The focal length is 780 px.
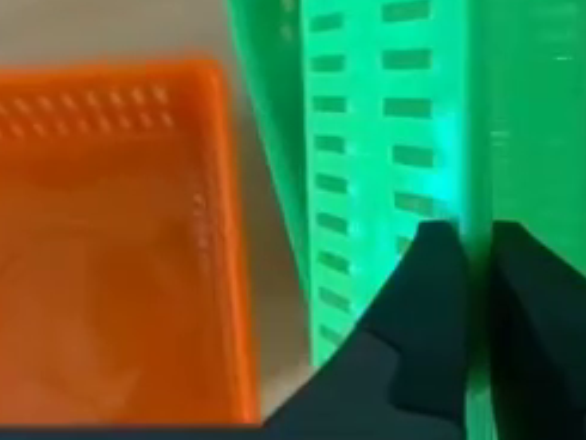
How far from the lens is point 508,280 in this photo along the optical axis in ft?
0.29

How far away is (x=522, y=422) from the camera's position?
0.226 feet

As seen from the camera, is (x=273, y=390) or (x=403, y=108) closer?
(x=403, y=108)

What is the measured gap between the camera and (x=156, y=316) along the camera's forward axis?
0.29 meters

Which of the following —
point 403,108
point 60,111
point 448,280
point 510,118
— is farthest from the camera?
point 60,111

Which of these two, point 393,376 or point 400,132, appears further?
point 400,132

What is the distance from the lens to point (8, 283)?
0.28 m

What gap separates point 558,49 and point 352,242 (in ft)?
0.30

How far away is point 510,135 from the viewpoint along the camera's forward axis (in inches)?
7.30

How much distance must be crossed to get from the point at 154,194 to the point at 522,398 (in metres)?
0.23

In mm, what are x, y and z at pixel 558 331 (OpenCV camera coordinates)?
(26, 11, 74)

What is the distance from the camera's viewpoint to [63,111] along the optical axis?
25.5cm

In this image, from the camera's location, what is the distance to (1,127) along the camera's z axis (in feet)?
0.87

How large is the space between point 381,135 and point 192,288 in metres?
0.17

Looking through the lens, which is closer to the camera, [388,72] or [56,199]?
[388,72]

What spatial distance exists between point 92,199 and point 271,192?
0.07m

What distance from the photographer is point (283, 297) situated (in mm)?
288

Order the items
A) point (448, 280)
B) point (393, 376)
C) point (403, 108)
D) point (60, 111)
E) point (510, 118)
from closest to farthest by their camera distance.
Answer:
point (393, 376) < point (448, 280) < point (403, 108) < point (510, 118) < point (60, 111)

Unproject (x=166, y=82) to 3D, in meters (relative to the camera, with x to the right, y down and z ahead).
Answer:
(-0.039, -0.043, 0.242)

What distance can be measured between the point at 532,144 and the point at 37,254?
0.596ft

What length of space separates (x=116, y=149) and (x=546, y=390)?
0.24m

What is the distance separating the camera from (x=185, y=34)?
0.29 meters

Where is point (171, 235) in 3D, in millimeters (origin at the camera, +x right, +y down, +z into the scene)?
(-44, 5, 289)
